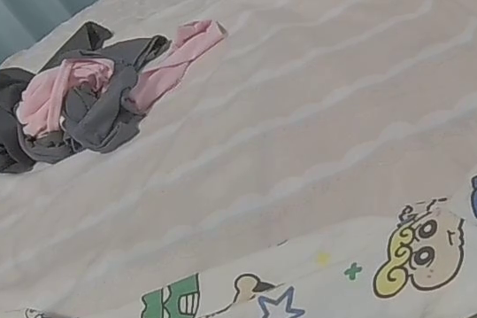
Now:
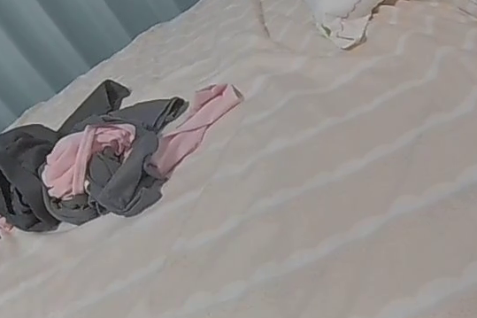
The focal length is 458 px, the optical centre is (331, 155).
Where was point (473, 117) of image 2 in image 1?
[470, 47]
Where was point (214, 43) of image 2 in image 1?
out of view
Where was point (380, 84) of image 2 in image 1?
[371, 17]
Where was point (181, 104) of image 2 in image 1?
[164, 43]
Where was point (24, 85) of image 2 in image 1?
[11, 41]
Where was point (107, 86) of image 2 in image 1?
[89, 28]
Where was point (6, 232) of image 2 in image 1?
out of view
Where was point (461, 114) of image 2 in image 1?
[457, 45]
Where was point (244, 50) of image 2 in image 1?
out of view
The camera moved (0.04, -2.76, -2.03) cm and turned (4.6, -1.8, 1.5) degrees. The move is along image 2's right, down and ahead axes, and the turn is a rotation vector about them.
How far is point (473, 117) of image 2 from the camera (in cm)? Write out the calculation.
Match in image 1: (470, 47)
Lens distortion: too large to triangulate
Depth: about 36.9 cm
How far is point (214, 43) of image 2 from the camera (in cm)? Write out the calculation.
Match in image 1: out of view, so can't triangulate
Depth: about 79.8 cm
